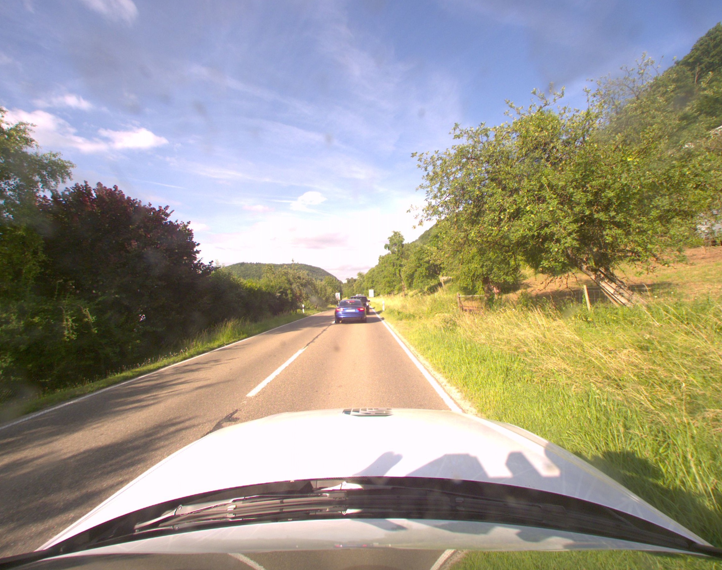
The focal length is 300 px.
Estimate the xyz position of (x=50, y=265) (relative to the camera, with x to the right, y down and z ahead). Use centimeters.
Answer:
(-1091, -68, 1070)

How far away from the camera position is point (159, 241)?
12460 millimetres

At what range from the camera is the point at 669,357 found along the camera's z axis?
11.9 feet

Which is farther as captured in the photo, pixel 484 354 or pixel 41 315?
pixel 41 315

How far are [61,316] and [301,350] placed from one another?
7.26 meters

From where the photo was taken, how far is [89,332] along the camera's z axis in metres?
9.98

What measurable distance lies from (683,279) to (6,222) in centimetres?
2498

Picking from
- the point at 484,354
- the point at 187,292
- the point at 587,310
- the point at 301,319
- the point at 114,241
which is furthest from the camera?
the point at 301,319

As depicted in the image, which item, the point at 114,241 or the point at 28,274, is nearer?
the point at 28,274

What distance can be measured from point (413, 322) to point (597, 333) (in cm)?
1034

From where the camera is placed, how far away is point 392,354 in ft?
25.8

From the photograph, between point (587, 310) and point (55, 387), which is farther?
point (55, 387)

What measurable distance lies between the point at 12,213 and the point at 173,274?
4874 millimetres

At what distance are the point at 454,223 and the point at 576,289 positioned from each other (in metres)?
14.5

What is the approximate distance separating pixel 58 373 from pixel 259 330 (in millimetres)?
7046

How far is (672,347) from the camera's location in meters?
4.25

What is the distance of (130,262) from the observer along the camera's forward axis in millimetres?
12065

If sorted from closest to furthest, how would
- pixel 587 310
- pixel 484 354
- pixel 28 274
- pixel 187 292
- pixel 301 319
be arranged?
pixel 484 354
pixel 587 310
pixel 28 274
pixel 187 292
pixel 301 319

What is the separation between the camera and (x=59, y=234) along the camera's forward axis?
10.9 m

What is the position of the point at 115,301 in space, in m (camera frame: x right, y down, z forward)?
(-9.57, 0.66, 11.76)

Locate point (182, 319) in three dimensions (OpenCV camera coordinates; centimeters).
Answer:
(-777, 149, 1311)

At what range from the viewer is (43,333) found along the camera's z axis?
335 inches

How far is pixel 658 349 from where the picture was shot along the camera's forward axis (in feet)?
14.0
